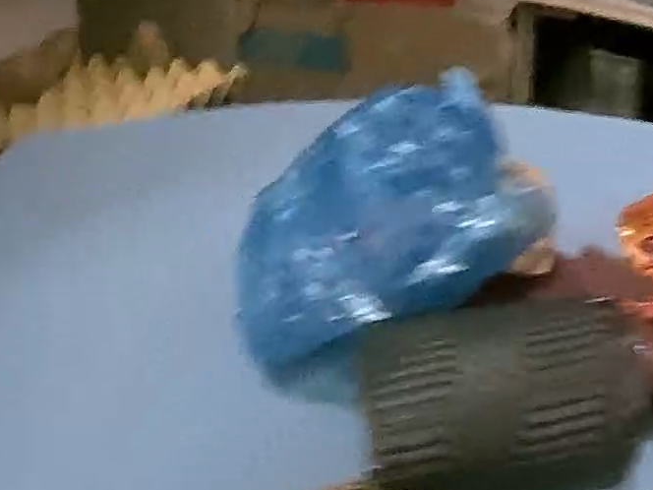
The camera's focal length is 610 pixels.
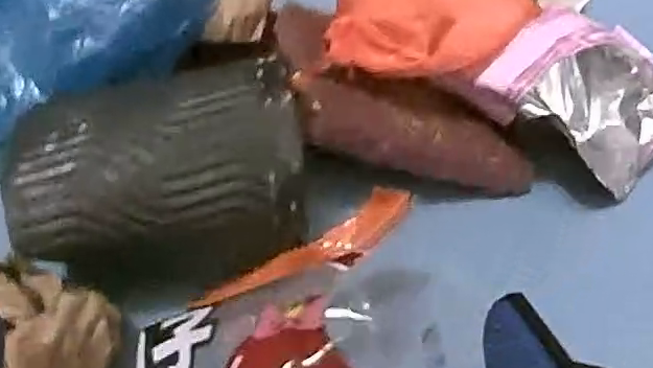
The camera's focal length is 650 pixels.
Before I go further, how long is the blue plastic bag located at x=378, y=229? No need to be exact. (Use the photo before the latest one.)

10 cm

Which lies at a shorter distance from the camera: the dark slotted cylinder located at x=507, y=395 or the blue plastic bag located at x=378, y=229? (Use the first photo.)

The dark slotted cylinder

